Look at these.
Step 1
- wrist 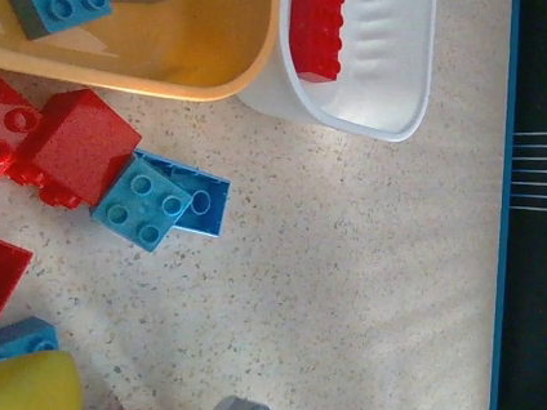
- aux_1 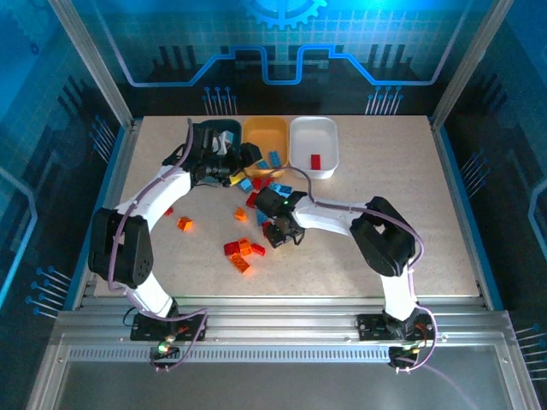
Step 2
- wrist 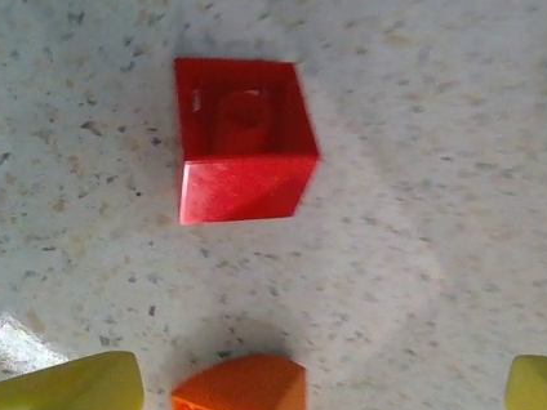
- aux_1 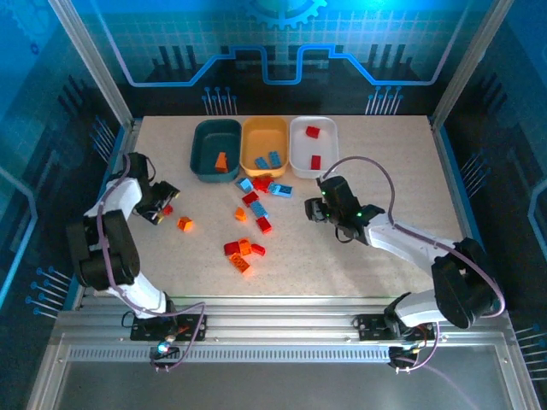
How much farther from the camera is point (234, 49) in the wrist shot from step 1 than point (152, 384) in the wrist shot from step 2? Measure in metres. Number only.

0.084

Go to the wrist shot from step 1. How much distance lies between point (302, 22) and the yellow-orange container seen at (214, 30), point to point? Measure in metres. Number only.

0.091

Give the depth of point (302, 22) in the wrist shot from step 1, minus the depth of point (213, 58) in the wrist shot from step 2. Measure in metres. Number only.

0.199

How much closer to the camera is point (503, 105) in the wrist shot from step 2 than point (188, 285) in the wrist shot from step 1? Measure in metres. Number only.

0.134

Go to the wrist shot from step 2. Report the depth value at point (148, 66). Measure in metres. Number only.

0.130

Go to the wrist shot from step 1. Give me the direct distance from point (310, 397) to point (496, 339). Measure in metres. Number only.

0.455

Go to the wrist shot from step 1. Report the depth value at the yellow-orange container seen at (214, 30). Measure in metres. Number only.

0.256

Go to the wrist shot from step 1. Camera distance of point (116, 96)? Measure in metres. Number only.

0.255

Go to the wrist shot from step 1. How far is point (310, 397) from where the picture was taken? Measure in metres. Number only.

0.388

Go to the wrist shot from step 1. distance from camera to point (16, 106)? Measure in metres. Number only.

0.204

